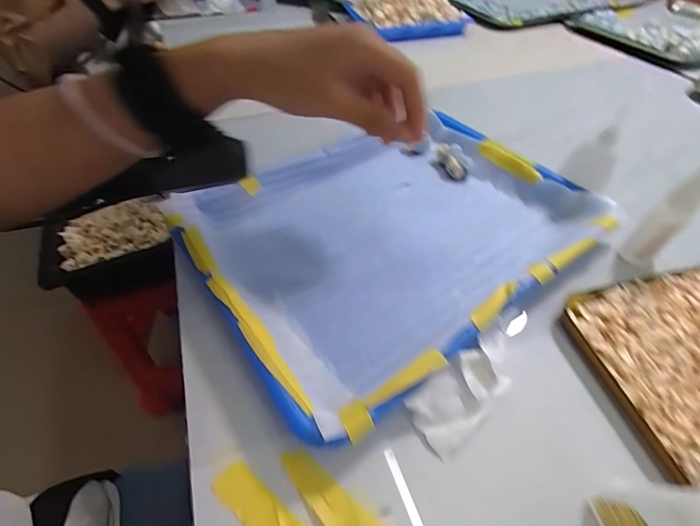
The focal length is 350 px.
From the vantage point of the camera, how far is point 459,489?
20.2 centimetres

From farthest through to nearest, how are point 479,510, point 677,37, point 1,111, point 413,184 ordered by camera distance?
point 677,37 > point 413,184 > point 1,111 > point 479,510

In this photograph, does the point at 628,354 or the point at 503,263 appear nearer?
the point at 628,354

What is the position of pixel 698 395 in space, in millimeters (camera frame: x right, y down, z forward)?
(218, 83, 221)

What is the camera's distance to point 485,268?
11.92 inches

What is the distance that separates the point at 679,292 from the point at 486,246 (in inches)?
5.68

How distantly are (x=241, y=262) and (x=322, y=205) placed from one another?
96 millimetres

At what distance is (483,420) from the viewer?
0.710 ft

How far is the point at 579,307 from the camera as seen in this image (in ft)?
0.886

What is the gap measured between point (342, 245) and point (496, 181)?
0.192 m

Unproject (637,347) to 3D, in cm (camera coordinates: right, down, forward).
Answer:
(19.8, 5.8, 24.3)

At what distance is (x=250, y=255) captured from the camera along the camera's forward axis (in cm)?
30.6

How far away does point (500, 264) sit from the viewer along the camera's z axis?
1.006ft

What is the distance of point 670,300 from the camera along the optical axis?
268mm

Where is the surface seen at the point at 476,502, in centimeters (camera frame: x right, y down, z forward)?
(7.1, 13.4, 19.8)

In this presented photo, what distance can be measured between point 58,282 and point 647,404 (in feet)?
2.206

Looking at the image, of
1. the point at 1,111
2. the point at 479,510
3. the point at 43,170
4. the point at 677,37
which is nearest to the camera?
the point at 479,510

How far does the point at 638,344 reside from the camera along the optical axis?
244 mm

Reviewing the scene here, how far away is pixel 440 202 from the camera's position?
35.1cm

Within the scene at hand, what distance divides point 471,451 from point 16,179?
37.5 centimetres

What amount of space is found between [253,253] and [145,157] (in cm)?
10.8

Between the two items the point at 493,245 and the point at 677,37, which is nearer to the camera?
the point at 493,245

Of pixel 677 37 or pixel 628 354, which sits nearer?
pixel 628 354
